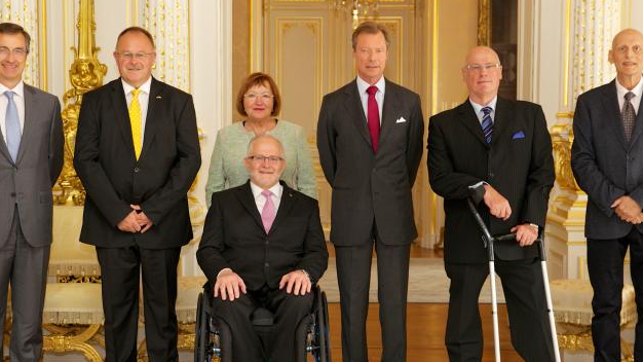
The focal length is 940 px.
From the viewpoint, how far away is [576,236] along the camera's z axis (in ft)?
18.7

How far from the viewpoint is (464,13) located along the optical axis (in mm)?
10351

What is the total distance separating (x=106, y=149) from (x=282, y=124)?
849 mm

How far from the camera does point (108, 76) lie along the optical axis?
6.08 m

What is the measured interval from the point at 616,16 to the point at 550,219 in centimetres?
132

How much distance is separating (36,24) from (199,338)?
304cm

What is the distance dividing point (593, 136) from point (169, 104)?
6.16ft

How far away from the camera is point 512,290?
4.12 metres

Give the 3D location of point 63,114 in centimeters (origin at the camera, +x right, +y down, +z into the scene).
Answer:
(-156, -40, 571)

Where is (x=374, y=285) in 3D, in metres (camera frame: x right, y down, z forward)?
(0.44, 0.88, 7.91)

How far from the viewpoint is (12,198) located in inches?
159

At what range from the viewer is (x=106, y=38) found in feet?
20.2

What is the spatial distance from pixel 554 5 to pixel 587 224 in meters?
2.26

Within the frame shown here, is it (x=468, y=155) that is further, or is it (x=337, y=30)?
(x=337, y=30)

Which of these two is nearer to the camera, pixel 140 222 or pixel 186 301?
pixel 140 222

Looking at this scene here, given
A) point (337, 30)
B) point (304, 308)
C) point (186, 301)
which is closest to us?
point (304, 308)

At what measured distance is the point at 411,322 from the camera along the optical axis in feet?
21.3

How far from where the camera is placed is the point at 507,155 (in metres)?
4.07

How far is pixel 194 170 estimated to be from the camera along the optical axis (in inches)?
164

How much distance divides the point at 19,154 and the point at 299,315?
54.5 inches

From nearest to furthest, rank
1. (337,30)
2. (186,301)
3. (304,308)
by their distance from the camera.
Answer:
(304,308), (186,301), (337,30)

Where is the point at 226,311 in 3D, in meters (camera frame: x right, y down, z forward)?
(-0.39, 0.53, 3.86)

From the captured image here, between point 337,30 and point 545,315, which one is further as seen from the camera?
point 337,30
